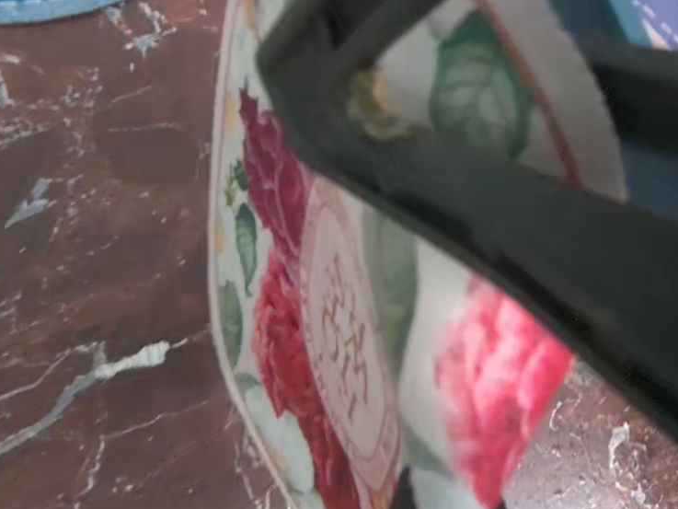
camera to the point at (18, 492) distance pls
Roughly 20.7 cm.
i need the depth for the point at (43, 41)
Roughly 21.8 cm.
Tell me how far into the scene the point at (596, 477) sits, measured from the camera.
Roughly 23.0 cm.
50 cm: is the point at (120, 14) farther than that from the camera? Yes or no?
No.
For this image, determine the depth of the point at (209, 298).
Roughly 21.7 cm.
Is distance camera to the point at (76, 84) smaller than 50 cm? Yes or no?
Yes.
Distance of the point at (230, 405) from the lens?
Roughly 21.5 cm.
